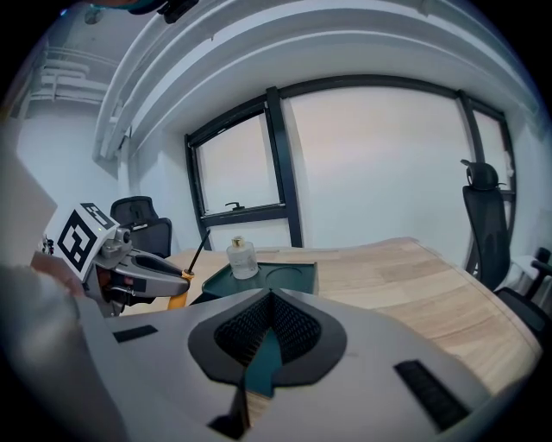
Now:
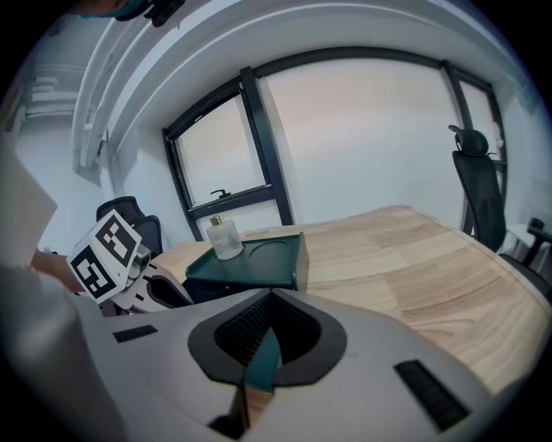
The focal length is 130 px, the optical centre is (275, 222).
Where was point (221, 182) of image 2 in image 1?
[236, 195]
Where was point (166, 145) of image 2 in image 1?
[187, 151]
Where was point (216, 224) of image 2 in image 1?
[237, 246]
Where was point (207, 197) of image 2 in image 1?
[221, 207]
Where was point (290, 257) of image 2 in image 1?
[303, 285]
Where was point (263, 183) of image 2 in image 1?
[277, 201]
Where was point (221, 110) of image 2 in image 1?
[244, 125]
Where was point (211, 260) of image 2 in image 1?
[227, 276]
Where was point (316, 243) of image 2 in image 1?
[326, 271]
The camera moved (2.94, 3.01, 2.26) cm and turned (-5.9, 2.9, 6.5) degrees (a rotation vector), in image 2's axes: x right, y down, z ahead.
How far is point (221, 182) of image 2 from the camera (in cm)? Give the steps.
In image 1: (236, 195)
Lens distortion: small
Without the rotation = (236, 195) rotated by (5.9, -2.9, -6.5) degrees = (224, 185)
Disparity in x = 224 − 221 = 3 px, too small to triangulate
Depth by eye ≈ 92.2 cm
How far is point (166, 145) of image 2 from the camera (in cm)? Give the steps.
In image 1: (187, 151)
Lens distortion: too large to triangulate
Depth by eye ≈ 83.1 cm
